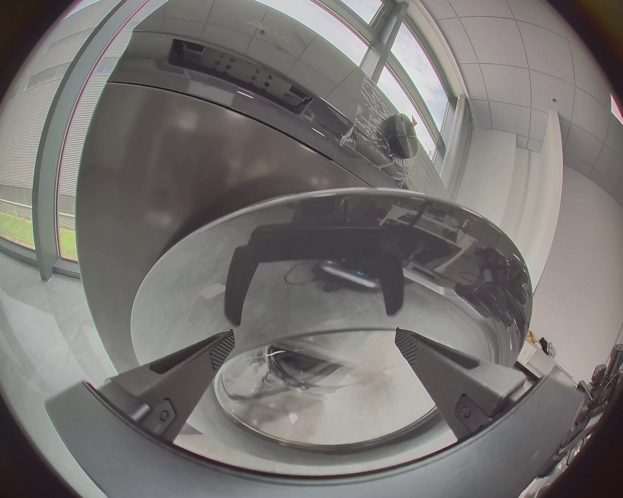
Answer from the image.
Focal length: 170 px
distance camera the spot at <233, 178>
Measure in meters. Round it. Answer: Approx. 0.12 meters.
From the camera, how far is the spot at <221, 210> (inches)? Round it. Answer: Approx. 5 inches.
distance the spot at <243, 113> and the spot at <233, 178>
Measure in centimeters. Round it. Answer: Approx. 5 centimeters.
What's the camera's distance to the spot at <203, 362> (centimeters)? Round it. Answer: Approx. 6 centimeters.
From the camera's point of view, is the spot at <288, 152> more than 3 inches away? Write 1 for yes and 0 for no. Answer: 1
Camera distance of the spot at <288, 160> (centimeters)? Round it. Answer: Approx. 14 centimeters.
